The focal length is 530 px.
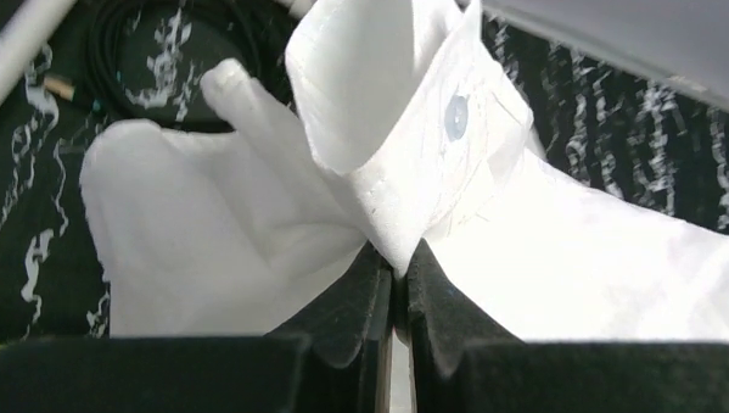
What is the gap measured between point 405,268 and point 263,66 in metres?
0.405

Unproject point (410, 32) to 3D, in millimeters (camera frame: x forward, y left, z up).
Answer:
(141, -13, 48)

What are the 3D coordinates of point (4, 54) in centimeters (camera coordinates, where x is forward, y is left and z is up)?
(40.3, 26.5, 11.3)

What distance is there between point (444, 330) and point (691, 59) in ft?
2.523

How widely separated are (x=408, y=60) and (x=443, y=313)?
0.080 meters

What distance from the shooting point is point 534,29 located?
0.626m

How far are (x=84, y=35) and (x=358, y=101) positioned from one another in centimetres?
38.4

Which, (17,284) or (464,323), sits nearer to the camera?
(464,323)

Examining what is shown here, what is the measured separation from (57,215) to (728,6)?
716 mm

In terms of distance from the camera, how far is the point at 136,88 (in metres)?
0.456

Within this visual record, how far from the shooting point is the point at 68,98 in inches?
16.58

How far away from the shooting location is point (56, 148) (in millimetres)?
429

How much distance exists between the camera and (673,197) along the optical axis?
67.1 cm

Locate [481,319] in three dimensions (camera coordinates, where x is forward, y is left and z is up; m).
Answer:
(0.087, -0.020, -0.019)

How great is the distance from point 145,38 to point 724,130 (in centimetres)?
77.4

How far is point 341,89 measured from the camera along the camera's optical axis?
14.8 cm

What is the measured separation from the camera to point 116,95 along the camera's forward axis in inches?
16.52

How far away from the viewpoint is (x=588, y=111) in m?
0.638

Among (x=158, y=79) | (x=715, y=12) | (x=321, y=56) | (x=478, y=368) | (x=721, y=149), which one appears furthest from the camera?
(x=721, y=149)

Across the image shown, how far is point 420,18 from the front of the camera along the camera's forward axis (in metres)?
0.140

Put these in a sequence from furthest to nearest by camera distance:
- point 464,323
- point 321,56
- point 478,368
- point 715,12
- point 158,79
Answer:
1. point 715,12
2. point 158,79
3. point 321,56
4. point 464,323
5. point 478,368

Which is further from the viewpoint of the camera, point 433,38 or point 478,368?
point 433,38

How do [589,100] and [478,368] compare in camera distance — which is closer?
[478,368]
